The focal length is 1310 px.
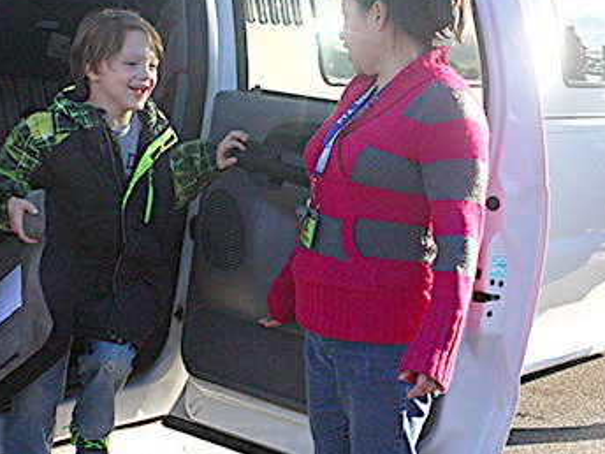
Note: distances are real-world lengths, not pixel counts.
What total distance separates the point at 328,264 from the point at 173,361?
1175 mm

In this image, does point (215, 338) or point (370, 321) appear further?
point (215, 338)

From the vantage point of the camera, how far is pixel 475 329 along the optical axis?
346cm

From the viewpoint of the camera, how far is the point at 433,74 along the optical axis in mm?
3124

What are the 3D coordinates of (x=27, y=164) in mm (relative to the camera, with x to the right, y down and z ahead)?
(-774, -176, 3666)

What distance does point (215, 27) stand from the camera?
167 inches

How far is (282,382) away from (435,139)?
3.63ft

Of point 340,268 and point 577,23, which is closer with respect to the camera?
point 340,268

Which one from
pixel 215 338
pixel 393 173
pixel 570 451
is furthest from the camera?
pixel 570 451

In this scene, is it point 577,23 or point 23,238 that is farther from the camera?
point 577,23

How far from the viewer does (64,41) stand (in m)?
4.83

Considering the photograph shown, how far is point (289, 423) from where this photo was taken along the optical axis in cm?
388

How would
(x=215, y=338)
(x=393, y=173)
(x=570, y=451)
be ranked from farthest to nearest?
1. (x=570, y=451)
2. (x=215, y=338)
3. (x=393, y=173)

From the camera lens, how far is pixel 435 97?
10.1 ft

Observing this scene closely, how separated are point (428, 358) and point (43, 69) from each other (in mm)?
2408

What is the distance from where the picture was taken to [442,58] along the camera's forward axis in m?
3.19

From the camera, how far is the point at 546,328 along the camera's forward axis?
5433 millimetres

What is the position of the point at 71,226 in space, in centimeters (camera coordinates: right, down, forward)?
(-66, 0, 371)

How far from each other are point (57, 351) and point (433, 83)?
4.43 ft

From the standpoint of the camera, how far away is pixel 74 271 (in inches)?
146

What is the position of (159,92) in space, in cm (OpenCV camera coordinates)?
(-48, -45, 436)

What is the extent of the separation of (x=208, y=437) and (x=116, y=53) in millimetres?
1228

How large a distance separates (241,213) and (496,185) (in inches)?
34.8
